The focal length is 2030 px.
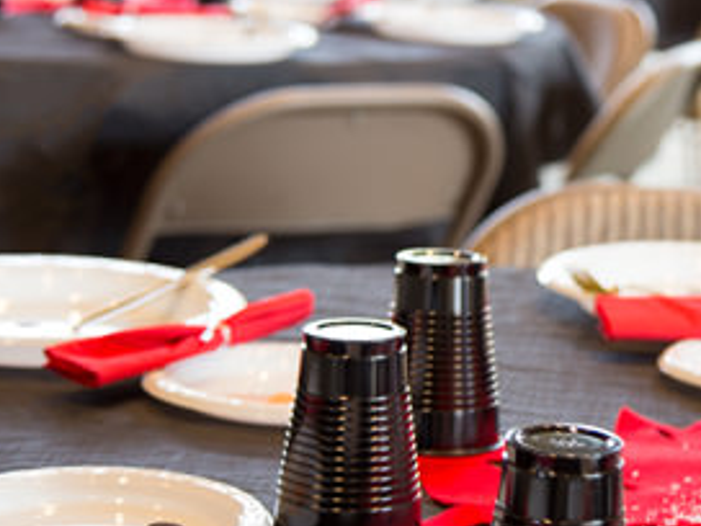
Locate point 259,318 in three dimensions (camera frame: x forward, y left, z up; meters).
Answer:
(1.46, 0.06, -0.04)

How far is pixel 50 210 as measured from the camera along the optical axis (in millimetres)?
2759

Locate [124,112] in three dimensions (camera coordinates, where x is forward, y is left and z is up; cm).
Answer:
(272, 30, 20)

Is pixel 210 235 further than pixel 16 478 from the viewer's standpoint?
Yes

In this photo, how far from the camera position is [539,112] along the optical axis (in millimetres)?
3139

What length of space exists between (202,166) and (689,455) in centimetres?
139

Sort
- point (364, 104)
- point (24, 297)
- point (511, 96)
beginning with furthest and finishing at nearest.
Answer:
point (511, 96) > point (364, 104) > point (24, 297)

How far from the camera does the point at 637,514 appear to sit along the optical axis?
1.17 meters

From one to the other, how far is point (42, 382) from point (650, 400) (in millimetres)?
415

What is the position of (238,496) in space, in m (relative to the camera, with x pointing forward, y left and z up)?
(1.15, 0.06, -0.13)

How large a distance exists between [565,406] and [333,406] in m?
0.37

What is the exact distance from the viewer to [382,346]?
1.06m

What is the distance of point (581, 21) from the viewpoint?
156 inches

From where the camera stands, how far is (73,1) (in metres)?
3.08

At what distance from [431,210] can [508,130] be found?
0.35 metres

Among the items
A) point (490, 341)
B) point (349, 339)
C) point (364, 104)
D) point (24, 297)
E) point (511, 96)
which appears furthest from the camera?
point (511, 96)

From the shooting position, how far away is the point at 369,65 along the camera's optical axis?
284 cm

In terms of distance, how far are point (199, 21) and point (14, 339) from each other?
159cm

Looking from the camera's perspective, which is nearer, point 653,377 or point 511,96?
point 653,377

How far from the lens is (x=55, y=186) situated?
2.75 meters

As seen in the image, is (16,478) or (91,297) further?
(91,297)

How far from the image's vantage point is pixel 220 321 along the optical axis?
1.47 metres

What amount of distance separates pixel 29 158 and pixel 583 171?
0.79 meters
